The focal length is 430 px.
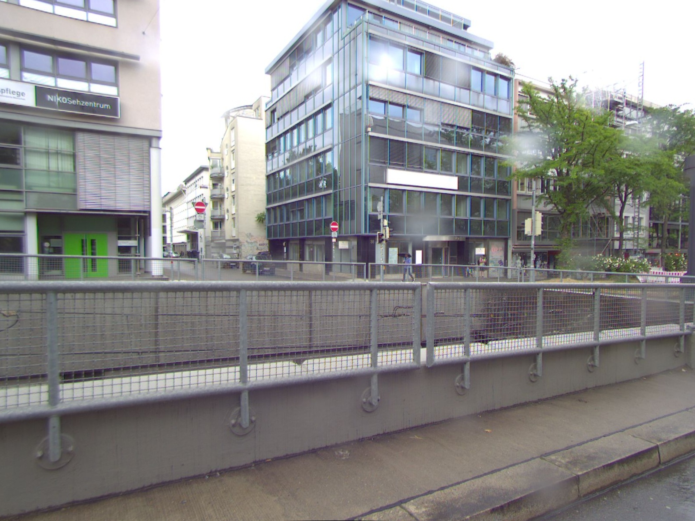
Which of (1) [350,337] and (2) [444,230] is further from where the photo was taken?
(2) [444,230]

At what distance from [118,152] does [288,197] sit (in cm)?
1794

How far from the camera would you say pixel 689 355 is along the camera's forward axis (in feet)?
19.6

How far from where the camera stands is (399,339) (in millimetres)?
13665

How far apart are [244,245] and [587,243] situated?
37.9 metres

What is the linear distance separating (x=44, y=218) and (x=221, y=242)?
42431mm

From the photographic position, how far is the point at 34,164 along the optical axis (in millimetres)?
18479

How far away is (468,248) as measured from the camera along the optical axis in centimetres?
3582

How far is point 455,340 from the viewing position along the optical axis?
1488cm

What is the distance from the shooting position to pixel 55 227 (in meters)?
20.0

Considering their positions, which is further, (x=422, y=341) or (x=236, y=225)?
(x=236, y=225)

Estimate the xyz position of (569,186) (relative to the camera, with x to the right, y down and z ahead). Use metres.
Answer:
(16.06, -5.17, 31.27)

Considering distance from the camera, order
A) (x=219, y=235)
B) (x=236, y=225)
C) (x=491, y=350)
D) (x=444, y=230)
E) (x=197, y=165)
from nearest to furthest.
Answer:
(x=491, y=350) < (x=444, y=230) < (x=236, y=225) < (x=219, y=235) < (x=197, y=165)

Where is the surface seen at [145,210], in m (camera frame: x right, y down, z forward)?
(-11.47, -2.72, 24.10)

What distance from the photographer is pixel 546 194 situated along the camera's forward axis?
103ft

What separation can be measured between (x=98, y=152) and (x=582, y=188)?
106 feet

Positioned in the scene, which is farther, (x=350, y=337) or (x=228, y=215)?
(x=228, y=215)

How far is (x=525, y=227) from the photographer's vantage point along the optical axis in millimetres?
16457

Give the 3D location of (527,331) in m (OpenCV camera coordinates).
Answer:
(1.72, 0.65, 4.12)

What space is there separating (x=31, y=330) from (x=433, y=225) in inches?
1018

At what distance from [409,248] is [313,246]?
8463 mm

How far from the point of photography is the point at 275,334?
1130cm

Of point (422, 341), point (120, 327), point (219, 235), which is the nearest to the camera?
point (120, 327)
